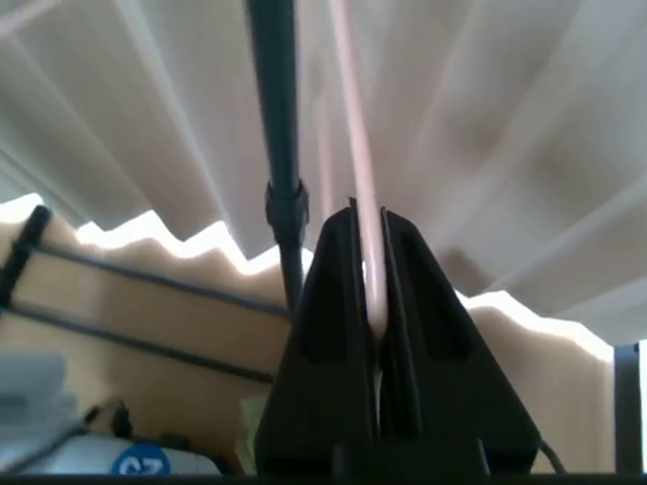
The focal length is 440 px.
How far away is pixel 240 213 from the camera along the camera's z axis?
926 millimetres

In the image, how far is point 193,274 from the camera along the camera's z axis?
105.0 cm

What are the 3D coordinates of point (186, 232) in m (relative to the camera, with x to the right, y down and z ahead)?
(-0.323, -0.024, 1.044)

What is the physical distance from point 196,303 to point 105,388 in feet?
0.86

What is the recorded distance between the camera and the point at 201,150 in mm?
717

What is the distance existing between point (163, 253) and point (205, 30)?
685 millimetres

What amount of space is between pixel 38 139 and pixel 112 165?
4.64 inches

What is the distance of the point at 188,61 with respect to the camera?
517mm

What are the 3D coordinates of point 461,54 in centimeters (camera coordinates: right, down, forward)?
(14.3, -19.4, 44.6)

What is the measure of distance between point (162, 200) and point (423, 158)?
54.8 cm

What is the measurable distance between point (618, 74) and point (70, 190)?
967 mm

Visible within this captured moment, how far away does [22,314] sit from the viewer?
99.9 centimetres

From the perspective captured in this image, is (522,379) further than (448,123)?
Yes

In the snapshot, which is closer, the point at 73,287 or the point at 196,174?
the point at 196,174

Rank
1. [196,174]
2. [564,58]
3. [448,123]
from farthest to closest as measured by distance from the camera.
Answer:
[196,174]
[448,123]
[564,58]

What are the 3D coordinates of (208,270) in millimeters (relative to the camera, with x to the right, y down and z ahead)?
(-275, 66, 1054)

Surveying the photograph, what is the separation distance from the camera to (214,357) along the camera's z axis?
1000 millimetres

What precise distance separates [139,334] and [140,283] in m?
0.12

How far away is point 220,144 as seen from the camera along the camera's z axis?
2.298ft

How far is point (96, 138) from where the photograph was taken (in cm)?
71.0

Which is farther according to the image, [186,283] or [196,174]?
[186,283]

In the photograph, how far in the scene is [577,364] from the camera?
3.441 ft

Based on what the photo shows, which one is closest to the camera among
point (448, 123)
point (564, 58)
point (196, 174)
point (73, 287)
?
point (564, 58)
